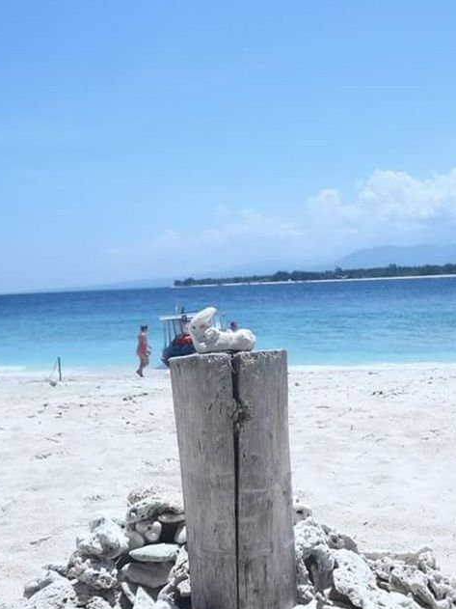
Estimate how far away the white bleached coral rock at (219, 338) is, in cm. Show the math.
Opposite edges: (188, 333), (253, 333)
Physical span ≈ 32.7 cm
Span in the image = 253 − 188 = 65 px
Focal length ≈ 710 px
Depth = focal length × physical span / span in the image = 710 × 32.7 / 65 = 357.2 cm
